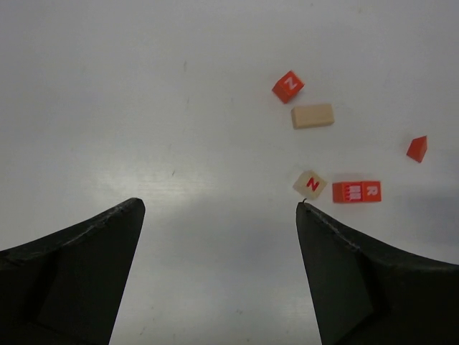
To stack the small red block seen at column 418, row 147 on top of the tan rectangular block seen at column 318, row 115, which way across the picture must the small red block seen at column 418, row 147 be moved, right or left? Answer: Left
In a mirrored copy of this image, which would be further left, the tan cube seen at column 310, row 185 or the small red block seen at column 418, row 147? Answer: The small red block
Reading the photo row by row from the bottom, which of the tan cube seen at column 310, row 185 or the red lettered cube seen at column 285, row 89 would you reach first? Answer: The tan cube
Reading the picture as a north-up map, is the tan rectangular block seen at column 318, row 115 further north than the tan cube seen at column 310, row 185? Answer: Yes
